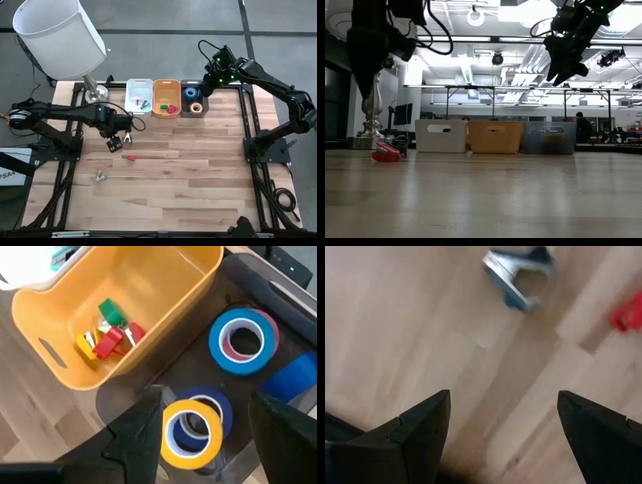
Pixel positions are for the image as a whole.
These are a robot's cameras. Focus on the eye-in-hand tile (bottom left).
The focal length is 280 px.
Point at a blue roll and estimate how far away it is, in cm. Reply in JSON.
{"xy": [295, 373], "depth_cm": 23.5}
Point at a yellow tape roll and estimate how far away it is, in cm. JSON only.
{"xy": [191, 432], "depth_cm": 27.6}
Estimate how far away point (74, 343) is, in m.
0.340
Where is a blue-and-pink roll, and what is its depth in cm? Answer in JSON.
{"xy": [242, 342], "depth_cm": 29.8}
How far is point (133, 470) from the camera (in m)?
0.065
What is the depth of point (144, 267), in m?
0.352
